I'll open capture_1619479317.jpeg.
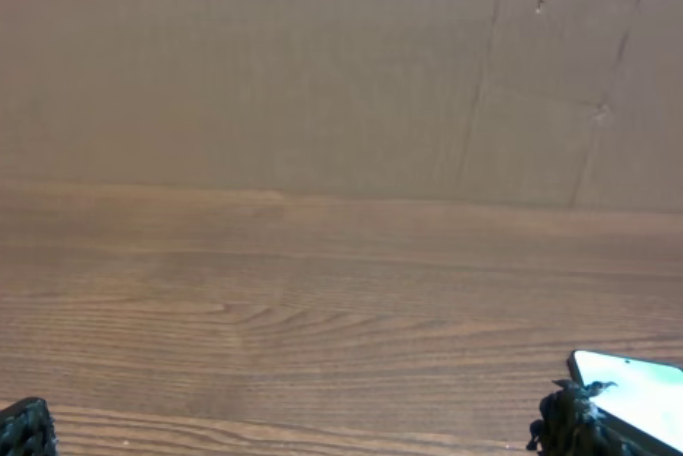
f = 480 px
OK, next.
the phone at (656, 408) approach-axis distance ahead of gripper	16 centimetres
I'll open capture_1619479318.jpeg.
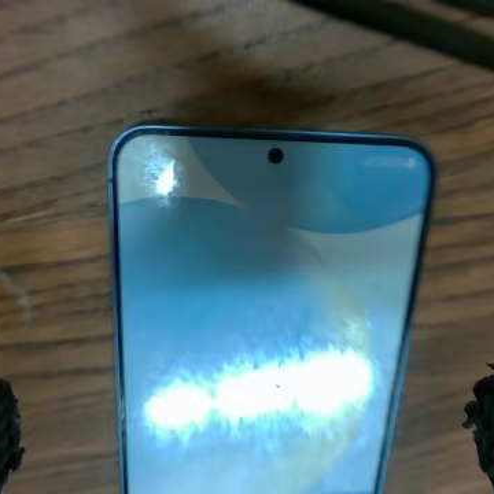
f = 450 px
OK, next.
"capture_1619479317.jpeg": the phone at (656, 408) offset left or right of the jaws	right by 24 centimetres
